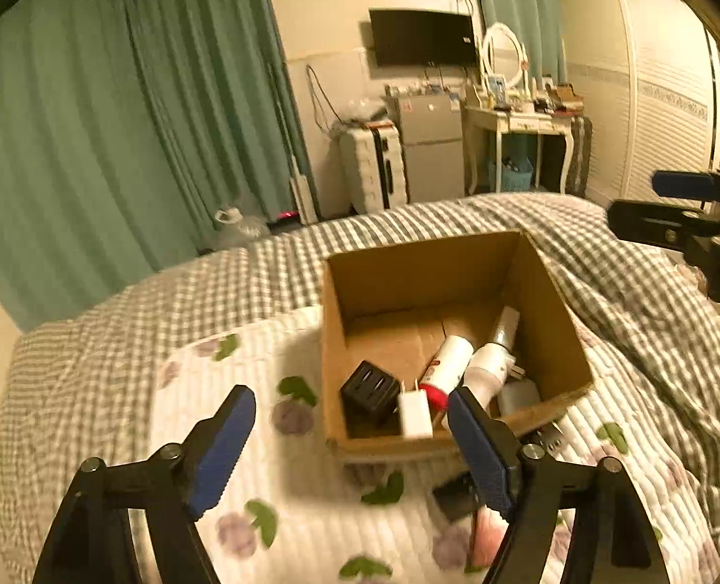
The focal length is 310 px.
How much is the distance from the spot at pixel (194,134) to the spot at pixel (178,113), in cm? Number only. 20.9
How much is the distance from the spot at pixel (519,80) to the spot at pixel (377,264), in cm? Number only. 238.9
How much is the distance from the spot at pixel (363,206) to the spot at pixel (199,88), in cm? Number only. 139.8
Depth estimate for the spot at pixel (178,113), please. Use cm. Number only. 150.7
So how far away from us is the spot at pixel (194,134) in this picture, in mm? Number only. 1640
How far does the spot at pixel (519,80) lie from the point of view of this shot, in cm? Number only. 165.2
